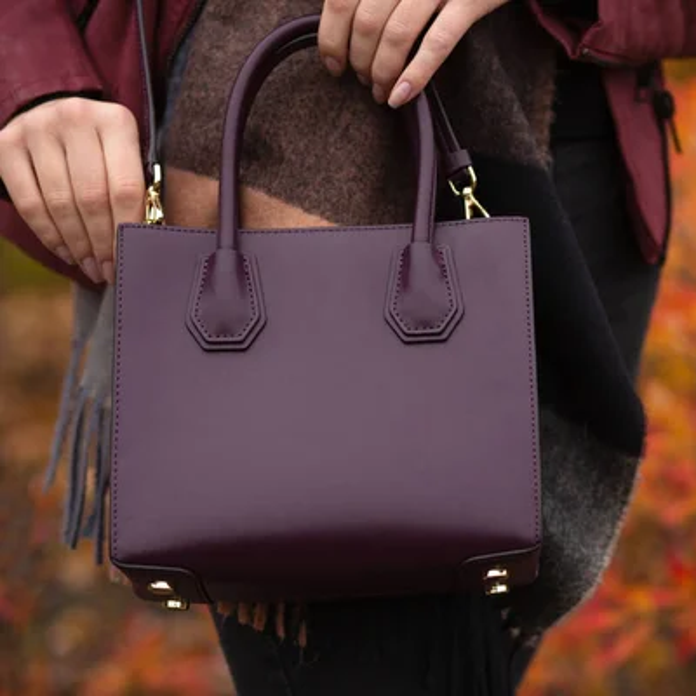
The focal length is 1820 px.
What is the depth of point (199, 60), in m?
1.014
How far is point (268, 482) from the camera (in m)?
0.938
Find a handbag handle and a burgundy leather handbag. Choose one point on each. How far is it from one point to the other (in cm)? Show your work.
Handbag handle: at (411, 263), depth ≈ 96.0 cm
Burgundy leather handbag: at (326, 394), depth ≈ 95.0 cm
Gap across the image ≈ 8.1 cm
Depth gap = 96.0 - 95.0 = 1.0 cm
Straight-line distance = √(gap across the image² + depth gap²) = √(8.1² + 1.0²) = 8.2 cm
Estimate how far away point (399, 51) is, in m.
0.976
